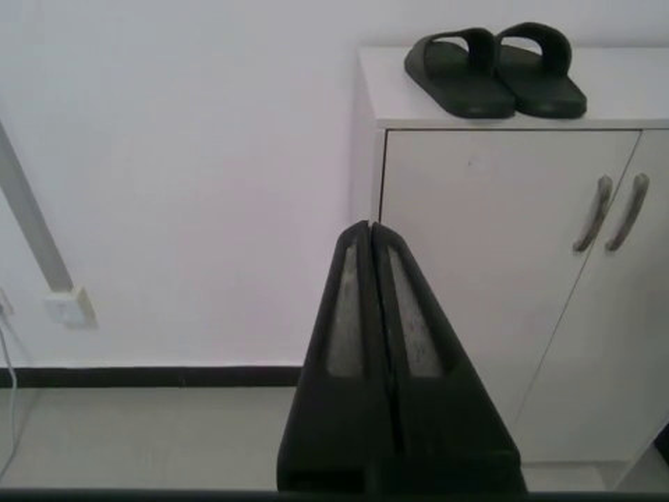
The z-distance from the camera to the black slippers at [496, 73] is seventeen inches.
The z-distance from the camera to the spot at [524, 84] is sixteen inches.
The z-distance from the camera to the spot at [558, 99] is fifteen inches.
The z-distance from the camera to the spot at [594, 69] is twenty inches.
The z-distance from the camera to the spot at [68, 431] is thirty-five inches.
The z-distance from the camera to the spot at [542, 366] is twenty-two inches.
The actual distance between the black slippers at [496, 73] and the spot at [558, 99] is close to three inches.
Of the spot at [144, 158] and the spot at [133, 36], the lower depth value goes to the spot at [133, 36].
